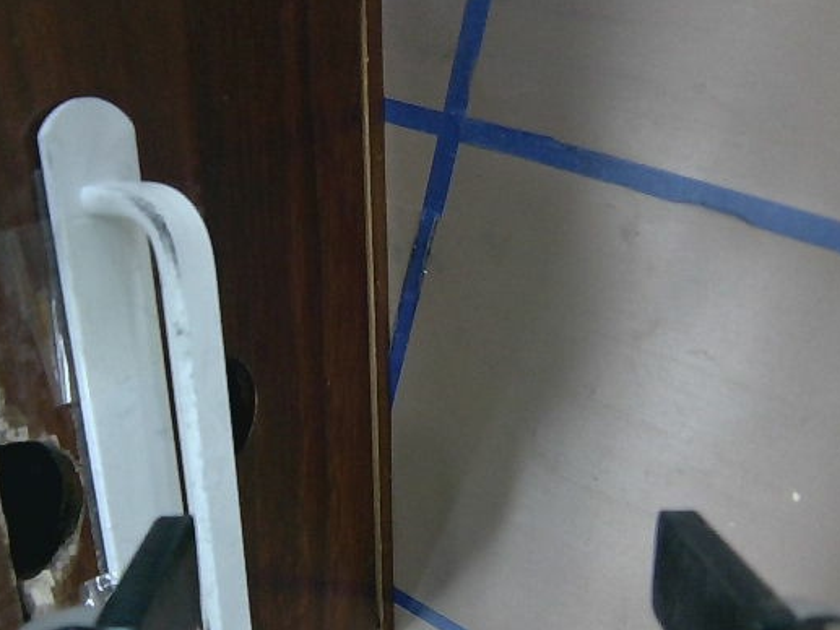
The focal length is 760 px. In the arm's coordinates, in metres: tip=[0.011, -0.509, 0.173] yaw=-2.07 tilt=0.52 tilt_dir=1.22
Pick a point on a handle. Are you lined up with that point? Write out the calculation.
Handle: at (108, 215)
Where the gripper would land: (615, 337)
Error right in the picture ≈ -0.090 m
Error up in the picture ≈ 0.061 m
Picture right, in the arm's axes = (cos(yaw), sin(yaw)) = (cos(-2.07), sin(-2.07)) = (-0.479, -0.878)
Picture up, in the arm's axes = (-sin(yaw), cos(yaw)) = (0.878, -0.479)
Move = error right × picture right + error up × picture up = -0.090 × (-0.479, -0.878) + 0.061 × (0.878, -0.479) = (0.097, 0.050) m
New position = tip + move = (0.011, -0.509) + (0.097, 0.050) = (0.108, -0.459) m
Distance to move = √(0.097² + 0.050²) = 0.109 m
Lined up (within 0.02 m)? 0.109 ≥ 0.02, so no
